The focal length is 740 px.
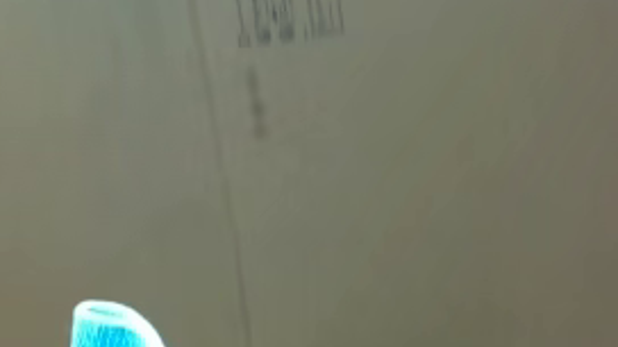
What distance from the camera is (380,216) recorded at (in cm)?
83.8

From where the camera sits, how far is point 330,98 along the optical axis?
0.791 metres

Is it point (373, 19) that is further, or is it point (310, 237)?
point (310, 237)

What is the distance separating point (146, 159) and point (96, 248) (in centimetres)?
13.4

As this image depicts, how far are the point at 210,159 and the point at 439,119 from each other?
0.246 meters

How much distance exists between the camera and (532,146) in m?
0.808

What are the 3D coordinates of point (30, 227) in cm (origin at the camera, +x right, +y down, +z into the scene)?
(-33.7, 6.6, 85.3)

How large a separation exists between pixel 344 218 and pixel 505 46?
24.3 cm

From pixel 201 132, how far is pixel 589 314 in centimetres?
47.0

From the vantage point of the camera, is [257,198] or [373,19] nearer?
[373,19]

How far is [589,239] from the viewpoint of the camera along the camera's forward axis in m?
0.844

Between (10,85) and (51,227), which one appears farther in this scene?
(51,227)

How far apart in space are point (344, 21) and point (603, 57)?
0.251 m

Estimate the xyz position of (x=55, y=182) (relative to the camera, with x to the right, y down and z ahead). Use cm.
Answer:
(-29.7, 1.1, 83.1)

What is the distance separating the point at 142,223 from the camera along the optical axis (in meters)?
0.847

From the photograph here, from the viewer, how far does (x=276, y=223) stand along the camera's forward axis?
2.767 feet

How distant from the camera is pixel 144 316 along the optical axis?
0.892m

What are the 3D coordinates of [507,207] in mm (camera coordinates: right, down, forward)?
(205, 36, 833)

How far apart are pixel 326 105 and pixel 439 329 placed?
0.297m

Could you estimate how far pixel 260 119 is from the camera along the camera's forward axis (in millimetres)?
800

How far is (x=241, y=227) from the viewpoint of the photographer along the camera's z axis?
84.5 centimetres
